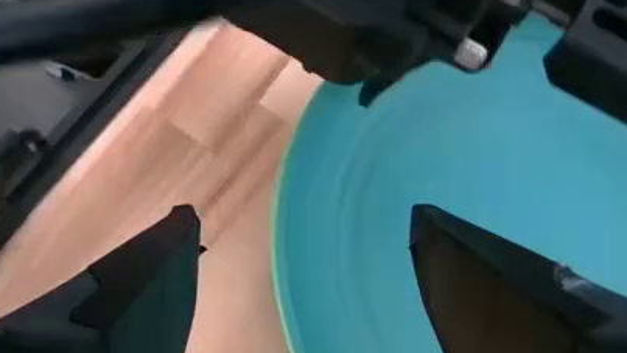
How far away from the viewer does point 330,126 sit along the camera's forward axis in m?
0.248

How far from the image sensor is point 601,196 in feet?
0.894

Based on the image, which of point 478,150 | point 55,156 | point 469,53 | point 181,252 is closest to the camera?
point 181,252

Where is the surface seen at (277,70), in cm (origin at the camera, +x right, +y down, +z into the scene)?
(-2.0, -5.8, 27.3)

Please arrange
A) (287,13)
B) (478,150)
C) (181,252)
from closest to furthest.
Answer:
(181,252), (287,13), (478,150)

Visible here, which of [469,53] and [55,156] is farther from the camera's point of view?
[55,156]

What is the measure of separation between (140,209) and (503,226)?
7.00 inches

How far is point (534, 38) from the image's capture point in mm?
287

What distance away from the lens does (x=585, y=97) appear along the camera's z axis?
0.145 m

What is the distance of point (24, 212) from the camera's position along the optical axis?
0.728 feet

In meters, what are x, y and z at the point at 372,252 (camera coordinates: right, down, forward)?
(0.027, 0.036, 0.246)

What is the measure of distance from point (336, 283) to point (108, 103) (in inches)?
5.66

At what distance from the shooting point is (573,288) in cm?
7.5

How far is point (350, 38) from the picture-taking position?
109mm

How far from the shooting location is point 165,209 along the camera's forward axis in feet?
0.781

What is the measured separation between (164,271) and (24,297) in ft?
0.573

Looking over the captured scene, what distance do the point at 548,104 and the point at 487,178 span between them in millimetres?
57

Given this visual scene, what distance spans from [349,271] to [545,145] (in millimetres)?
128

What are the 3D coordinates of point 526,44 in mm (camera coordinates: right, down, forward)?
(117, -74, 286)

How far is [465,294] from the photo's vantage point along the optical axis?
0.286ft

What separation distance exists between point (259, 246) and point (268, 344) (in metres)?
0.044

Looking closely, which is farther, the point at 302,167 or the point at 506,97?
the point at 506,97

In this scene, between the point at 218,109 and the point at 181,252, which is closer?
the point at 181,252
